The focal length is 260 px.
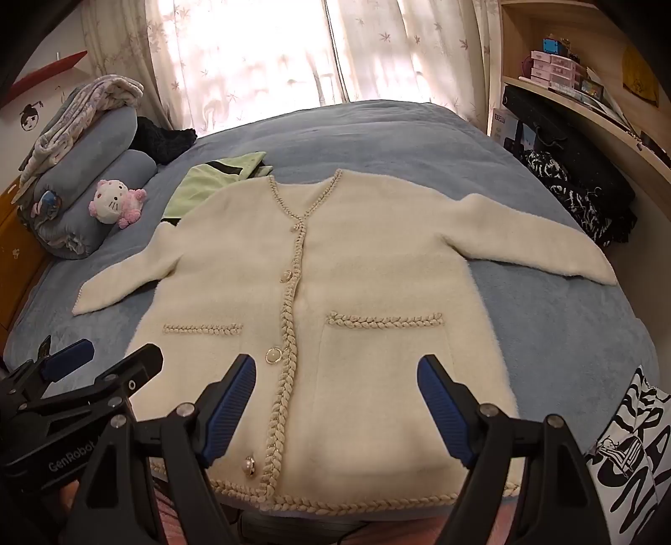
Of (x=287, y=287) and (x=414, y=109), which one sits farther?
(x=414, y=109)

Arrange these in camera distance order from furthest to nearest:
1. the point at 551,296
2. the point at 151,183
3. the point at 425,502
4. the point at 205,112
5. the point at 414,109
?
the point at 205,112 → the point at 414,109 → the point at 151,183 → the point at 551,296 → the point at 425,502

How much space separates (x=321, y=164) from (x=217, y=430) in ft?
2.254

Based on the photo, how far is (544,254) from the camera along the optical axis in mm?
339

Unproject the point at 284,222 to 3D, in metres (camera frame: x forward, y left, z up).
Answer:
(0.476, 0.101, 0.127)

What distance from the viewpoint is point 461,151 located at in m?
0.624

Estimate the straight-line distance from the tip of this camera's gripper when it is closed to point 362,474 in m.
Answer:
0.140

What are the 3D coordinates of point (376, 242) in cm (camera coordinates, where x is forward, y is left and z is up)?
(40.4, -6.3, 7.4)

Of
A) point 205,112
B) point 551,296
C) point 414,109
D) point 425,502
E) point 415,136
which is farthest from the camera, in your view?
point 205,112

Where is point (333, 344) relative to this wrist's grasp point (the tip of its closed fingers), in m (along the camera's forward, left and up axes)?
(0.155, 0.005, -0.026)

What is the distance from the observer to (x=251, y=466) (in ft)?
0.590

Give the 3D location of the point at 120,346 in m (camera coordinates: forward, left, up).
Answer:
(0.334, 0.391, -0.105)

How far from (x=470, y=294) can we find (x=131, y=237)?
867 millimetres

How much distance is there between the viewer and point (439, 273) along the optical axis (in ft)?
1.135

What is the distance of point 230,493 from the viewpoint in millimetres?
168

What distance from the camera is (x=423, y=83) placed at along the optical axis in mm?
995

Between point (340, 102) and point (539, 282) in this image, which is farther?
point (340, 102)

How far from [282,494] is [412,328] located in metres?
0.227

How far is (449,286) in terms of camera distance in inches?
12.84

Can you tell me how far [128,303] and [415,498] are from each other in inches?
22.73

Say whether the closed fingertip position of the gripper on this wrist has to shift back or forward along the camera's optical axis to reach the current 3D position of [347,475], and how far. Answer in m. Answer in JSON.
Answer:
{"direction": "forward", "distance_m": 0.055}

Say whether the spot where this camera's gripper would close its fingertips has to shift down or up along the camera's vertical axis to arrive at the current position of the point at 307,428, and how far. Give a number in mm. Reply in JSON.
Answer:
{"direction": "down", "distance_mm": 97}

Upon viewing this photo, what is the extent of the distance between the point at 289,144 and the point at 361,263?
0.625m

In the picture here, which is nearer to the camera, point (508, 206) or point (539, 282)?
point (539, 282)

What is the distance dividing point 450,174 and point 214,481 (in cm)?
71.6

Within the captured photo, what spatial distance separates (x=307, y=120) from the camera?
37.14 inches

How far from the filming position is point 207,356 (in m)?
0.292
